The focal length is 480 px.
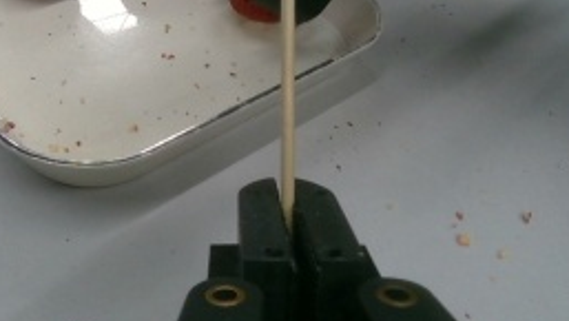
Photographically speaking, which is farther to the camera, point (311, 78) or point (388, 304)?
point (311, 78)

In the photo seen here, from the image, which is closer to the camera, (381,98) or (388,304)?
(388,304)

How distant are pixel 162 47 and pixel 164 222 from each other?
0.072 metres

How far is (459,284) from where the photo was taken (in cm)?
14.3

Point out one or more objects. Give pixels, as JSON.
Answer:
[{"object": "thin wooden skewer", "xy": [288, 69]}]

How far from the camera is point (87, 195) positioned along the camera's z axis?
0.424 ft

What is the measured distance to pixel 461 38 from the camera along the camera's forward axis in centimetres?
23.4

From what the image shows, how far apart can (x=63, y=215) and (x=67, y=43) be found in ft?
0.228

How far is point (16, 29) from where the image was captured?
0.525 ft

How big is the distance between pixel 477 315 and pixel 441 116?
0.268ft

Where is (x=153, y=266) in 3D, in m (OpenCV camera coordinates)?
(-0.034, 0.028, 0.121)

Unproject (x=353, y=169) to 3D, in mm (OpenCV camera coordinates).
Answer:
(22, 3, 163)

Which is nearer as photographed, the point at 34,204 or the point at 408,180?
the point at 34,204

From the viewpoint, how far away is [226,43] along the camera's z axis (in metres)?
0.184

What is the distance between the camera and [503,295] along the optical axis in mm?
145

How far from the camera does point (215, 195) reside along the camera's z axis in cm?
14.1

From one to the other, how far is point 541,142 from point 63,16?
18.7 cm

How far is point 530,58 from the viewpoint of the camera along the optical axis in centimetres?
23.7
